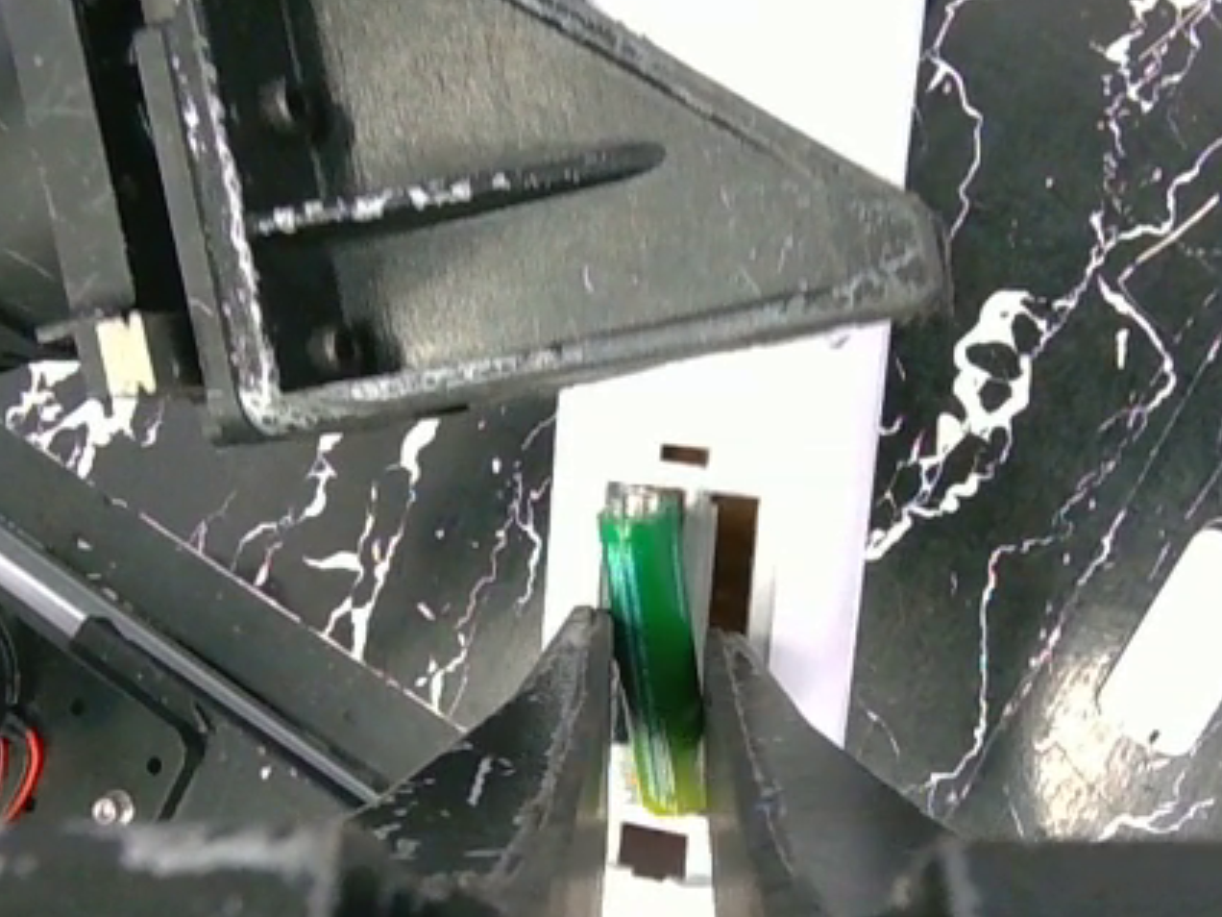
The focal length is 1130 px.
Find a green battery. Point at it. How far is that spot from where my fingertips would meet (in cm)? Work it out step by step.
Where the fingertips would meet: pixel (663, 667), depth ≈ 14.9 cm
Green battery: pixel (644, 520), depth ≈ 14.7 cm
Ahead = object depth − fingertip depth = 14.7 − 14.9 = -0.2 cm
Right of the fingertips ≈ -0.2 cm
Down from the fingertips ≈ -1.9 cm
Straight-line distance = √(ahead² + right² + down²) = √((-0.2)² + (-0.2)² + (-1.9)²) = 1.9 cm
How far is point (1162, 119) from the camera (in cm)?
32.7
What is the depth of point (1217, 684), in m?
0.305
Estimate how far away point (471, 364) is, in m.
0.134
